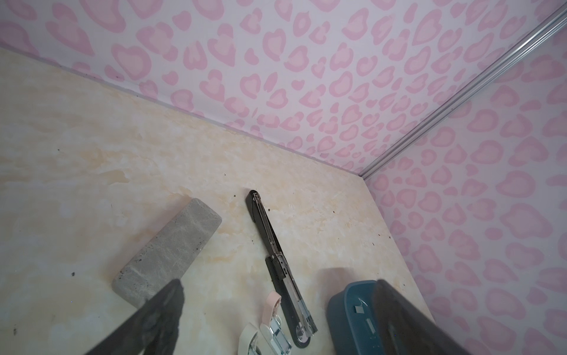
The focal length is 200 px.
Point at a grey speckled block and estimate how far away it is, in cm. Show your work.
Position in the image: (162, 261)
Opposite edges: (152, 239), (185, 271)
Size in pixels = √((185 - 152)² + (271 - 239)²) = 46 px
Physical size ≈ 6.5 cm
Distance from the camera = focal length · physical size / size in pixels = 200 · 6.5 / 46 = 28.3 cm
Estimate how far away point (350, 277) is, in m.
0.505
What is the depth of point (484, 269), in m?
0.574
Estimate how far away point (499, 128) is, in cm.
60.0
